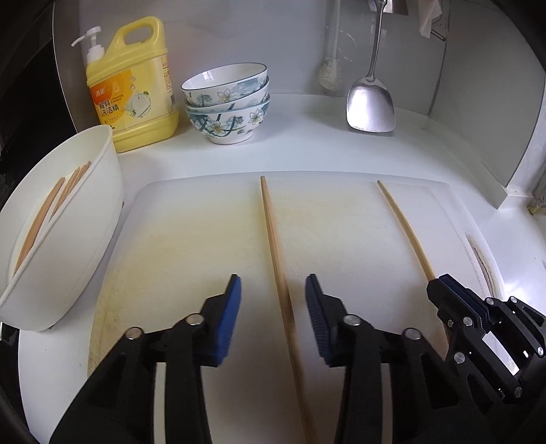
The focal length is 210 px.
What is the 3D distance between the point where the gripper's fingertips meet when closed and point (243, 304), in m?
0.023

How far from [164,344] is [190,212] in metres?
0.127

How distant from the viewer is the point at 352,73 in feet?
0.941

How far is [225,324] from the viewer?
79mm

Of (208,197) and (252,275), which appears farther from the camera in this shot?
(208,197)

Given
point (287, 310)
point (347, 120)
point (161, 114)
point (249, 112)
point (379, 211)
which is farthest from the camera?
point (347, 120)

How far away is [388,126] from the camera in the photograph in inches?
11.48

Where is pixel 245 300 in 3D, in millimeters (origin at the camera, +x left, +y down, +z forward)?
(17, 45, 125)

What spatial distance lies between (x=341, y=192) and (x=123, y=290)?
20.6cm

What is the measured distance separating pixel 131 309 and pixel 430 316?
0.708 feet

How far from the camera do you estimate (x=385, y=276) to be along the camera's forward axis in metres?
0.133

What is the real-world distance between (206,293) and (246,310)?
29 mm

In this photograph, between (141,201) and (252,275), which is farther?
(141,201)

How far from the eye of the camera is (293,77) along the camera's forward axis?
302 mm

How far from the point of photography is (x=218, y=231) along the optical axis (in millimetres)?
159

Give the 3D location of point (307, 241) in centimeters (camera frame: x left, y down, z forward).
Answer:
(-2.5, 1.0, 15.2)

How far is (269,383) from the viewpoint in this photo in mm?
92

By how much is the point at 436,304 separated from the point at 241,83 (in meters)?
0.272

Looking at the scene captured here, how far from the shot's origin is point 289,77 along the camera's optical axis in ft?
0.986

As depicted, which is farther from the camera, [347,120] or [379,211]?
[347,120]

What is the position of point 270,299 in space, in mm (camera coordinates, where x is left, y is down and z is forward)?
(2, 44, 125)

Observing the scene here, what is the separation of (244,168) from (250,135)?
77 mm

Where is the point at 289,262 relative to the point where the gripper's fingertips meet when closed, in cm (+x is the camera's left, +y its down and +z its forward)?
(-1.1, -1.1, 1.1)

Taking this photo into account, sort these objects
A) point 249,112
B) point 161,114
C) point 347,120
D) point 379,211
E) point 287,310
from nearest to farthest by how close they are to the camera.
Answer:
point 287,310 < point 379,211 < point 249,112 < point 161,114 < point 347,120

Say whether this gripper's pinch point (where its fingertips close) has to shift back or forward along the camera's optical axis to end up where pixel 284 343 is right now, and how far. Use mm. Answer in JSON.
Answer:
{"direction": "back", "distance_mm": 23}

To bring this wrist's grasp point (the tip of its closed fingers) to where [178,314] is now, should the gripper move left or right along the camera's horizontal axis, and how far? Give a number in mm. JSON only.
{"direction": "left", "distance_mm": 61}

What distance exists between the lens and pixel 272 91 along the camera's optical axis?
320 millimetres
